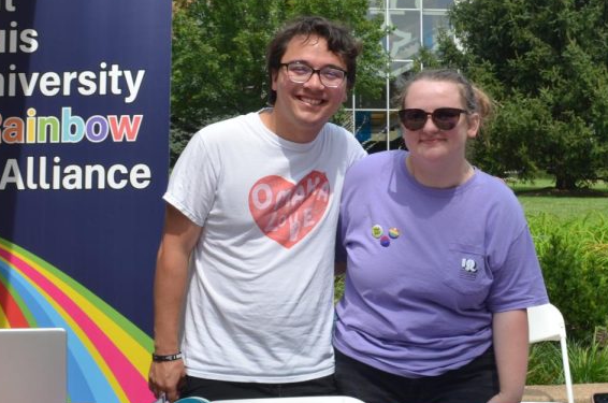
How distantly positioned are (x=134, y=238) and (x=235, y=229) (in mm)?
730

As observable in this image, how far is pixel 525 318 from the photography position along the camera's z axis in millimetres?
2642

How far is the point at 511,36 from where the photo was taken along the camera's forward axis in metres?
17.7

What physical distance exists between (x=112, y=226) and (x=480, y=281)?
1.42 meters

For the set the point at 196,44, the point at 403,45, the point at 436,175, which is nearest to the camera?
the point at 436,175

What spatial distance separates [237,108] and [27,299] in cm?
2144

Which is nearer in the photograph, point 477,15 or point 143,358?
point 143,358

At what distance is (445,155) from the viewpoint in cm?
254

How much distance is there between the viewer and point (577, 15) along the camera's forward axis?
55.7 feet

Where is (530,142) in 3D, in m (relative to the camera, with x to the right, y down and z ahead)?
(4.63, -1.21, 17.42)

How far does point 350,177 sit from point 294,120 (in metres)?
0.28

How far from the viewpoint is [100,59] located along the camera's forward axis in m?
3.24

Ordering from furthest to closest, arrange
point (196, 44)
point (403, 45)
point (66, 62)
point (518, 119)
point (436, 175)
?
point (403, 45) > point (196, 44) > point (518, 119) > point (66, 62) > point (436, 175)

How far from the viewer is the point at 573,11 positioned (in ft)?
56.1

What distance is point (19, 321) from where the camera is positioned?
328cm

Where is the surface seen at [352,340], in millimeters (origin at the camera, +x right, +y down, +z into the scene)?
(153, 427, 2698)

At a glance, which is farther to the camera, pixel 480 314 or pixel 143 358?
pixel 143 358

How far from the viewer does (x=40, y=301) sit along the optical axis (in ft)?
10.8

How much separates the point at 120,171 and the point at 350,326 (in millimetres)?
1098

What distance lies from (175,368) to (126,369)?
62cm

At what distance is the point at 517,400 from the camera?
8.36 ft

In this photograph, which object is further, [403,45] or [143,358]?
[403,45]

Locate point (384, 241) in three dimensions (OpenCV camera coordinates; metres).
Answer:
(0.24, 0.12, 2.62)
